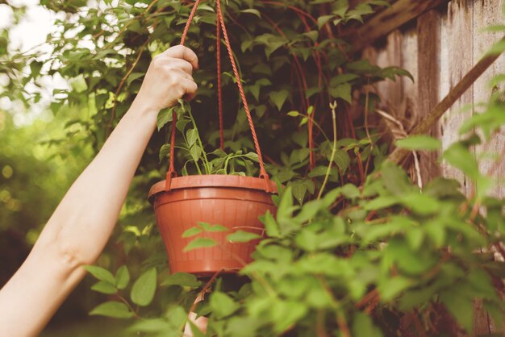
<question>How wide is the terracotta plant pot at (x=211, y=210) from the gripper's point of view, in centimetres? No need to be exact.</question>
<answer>21 centimetres</answer>
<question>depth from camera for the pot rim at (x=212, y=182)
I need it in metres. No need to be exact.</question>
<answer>1.38 metres</answer>
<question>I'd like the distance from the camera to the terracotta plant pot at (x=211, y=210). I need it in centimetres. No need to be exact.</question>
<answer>138 centimetres</answer>
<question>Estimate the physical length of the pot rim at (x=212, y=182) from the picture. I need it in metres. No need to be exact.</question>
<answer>0.21 metres</answer>
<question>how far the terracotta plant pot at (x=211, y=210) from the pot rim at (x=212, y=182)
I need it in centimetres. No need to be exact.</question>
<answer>5 centimetres</answer>
